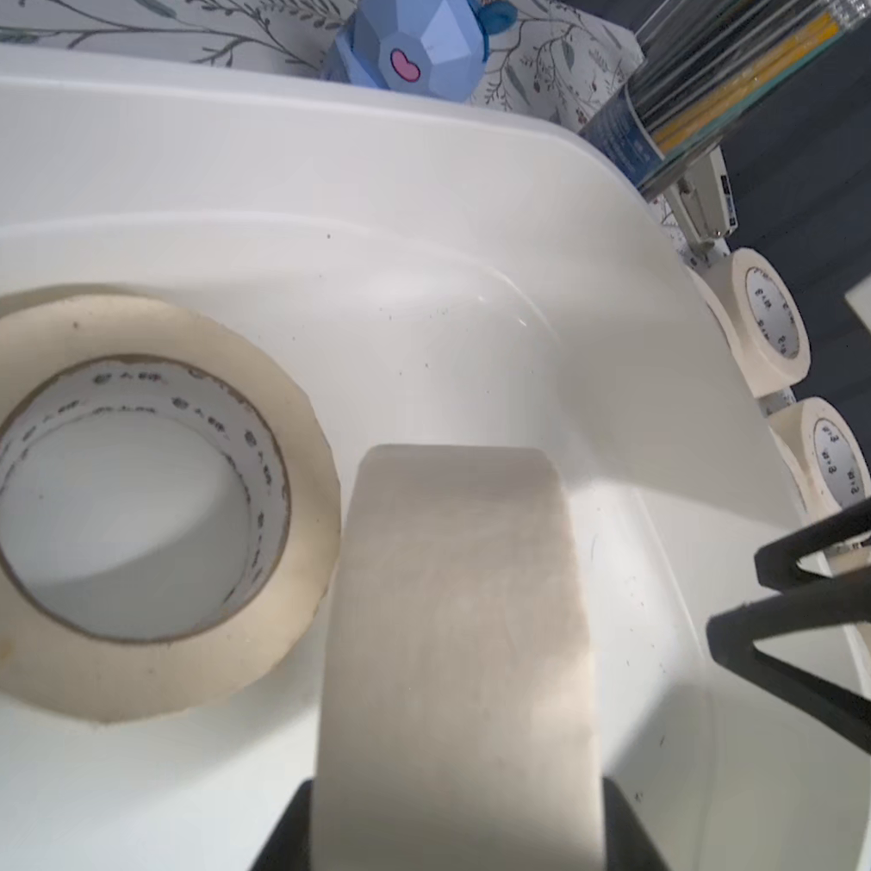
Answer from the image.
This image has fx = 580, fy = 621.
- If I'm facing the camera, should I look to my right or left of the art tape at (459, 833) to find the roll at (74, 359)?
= right
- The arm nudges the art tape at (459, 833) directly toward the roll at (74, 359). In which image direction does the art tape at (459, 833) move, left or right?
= left
